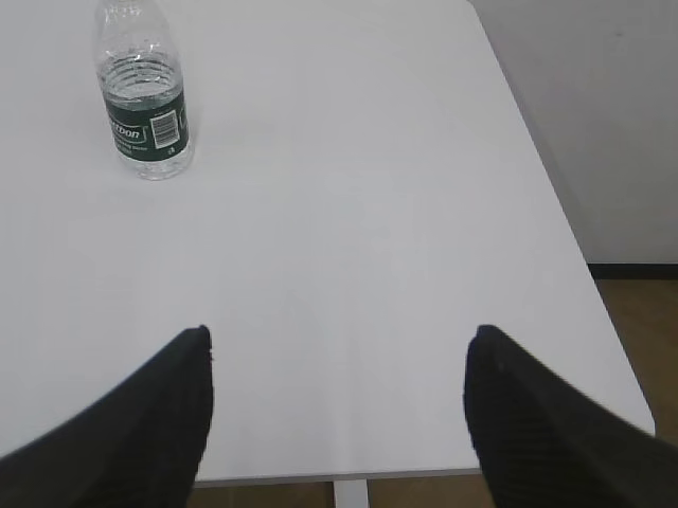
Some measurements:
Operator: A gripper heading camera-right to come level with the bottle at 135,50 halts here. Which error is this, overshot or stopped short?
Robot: overshot
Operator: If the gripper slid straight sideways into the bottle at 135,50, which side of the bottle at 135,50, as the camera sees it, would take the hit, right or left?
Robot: right
